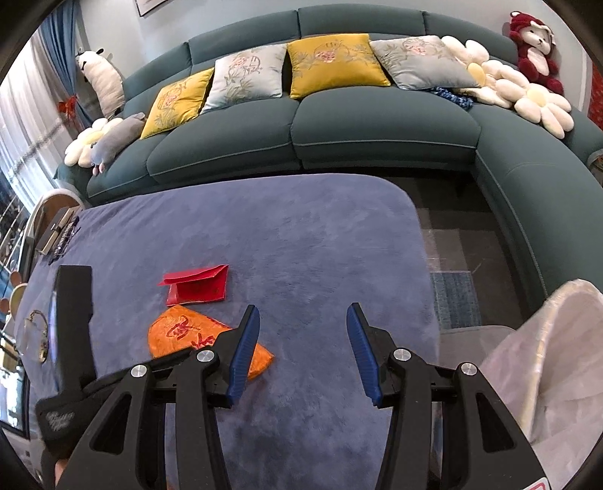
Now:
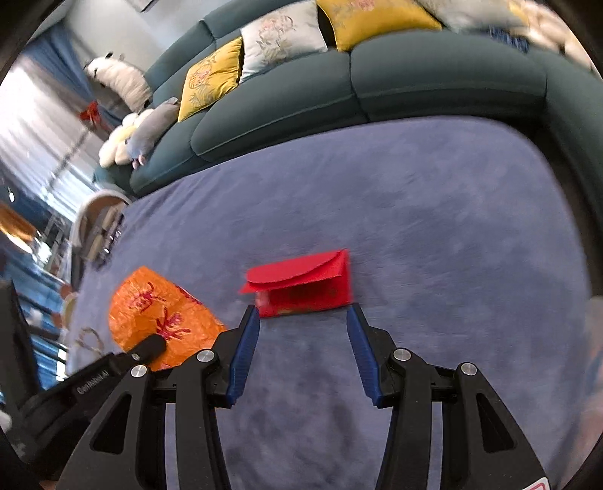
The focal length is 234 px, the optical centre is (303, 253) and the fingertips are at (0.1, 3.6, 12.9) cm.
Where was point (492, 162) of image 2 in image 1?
[357, 209]
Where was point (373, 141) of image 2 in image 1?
[270, 191]
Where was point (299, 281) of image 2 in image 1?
[193, 280]
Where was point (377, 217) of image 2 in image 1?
[254, 246]
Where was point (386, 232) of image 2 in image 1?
[257, 257]
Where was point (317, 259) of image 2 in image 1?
[208, 268]
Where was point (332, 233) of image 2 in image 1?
[223, 254]
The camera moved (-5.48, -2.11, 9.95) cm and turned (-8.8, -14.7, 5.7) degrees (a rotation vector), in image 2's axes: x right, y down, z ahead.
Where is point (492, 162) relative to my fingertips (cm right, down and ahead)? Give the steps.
In image 1: (357, 209)
Lens distortion: too large to triangulate
Depth ≈ 16.9 cm
Right of the camera ≈ 19.5 cm
Down from the camera ≈ -9.4 cm
Offset = (right, down, depth) - fingertips = (19.5, -9.4, 16.9) - (0.1, 3.6, 12.9) = (19.4, -13.0, 4.0) cm
Would the fingertips close on that exact spot? no
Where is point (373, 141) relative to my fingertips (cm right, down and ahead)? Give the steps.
In image 1: (270, 191)
Lens distortion: too large to triangulate
Depth ≈ 25.2 cm
Right of the camera ≈ 8.5 cm
Down from the camera ≈ -13.5 cm
Offset = (right, down, depth) - fingertips = (8.5, -13.5, 25.2) - (0.1, 3.6, 12.9) = (8.4, -17.1, 12.3) cm
Would the fingertips close on that exact spot? no
